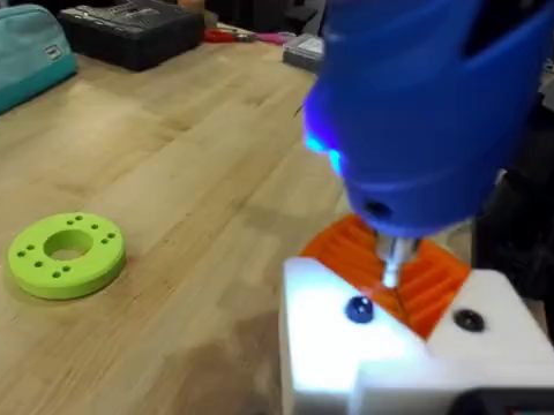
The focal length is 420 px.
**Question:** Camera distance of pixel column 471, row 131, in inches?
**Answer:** 3.1 inches

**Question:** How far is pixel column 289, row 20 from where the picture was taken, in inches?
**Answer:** 60.3 inches

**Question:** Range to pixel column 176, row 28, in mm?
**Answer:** 756 millimetres

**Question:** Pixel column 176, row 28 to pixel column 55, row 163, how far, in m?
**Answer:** 0.405 metres

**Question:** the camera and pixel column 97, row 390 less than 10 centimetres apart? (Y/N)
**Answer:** N

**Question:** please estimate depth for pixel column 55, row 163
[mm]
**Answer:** 464 millimetres

